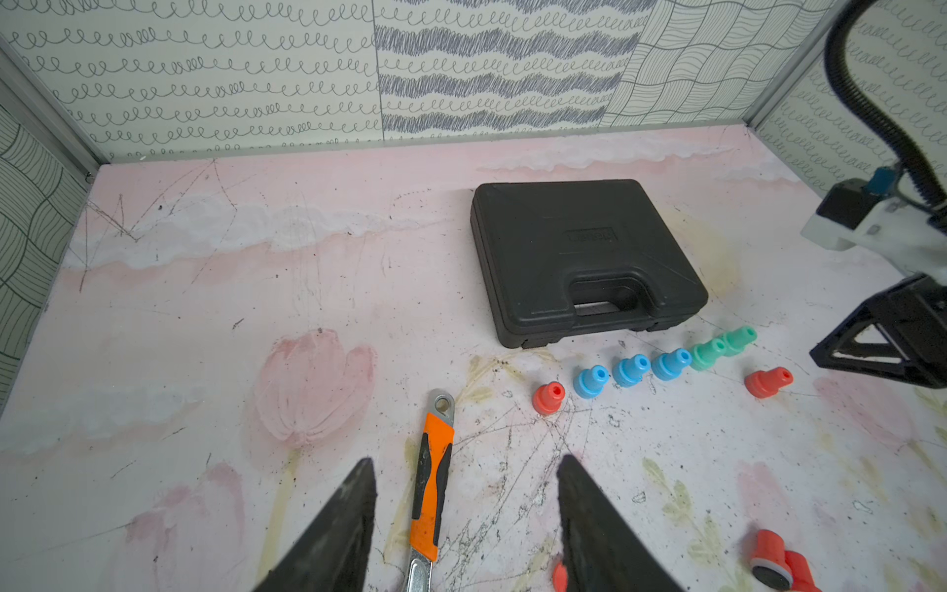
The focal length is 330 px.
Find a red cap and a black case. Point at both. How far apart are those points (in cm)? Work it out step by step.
Red cap: pixel (764, 383), depth: about 36.2 cm
Black case: pixel (577, 241), depth: about 37.1 cm
Gap in the image plane: about 24.9 cm
Depth gap = 37.1 - 36.2 = 0.9 cm
Straight-line distance = sqrt(gap in the image plane^2 + depth gap^2) = sqrt(24.9^2 + 0.9^2) = 24.9 cm
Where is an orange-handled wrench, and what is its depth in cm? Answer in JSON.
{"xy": [439, 424], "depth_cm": 30.4}
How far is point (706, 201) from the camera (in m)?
0.549
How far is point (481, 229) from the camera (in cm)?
38.4
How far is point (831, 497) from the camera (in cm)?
32.8
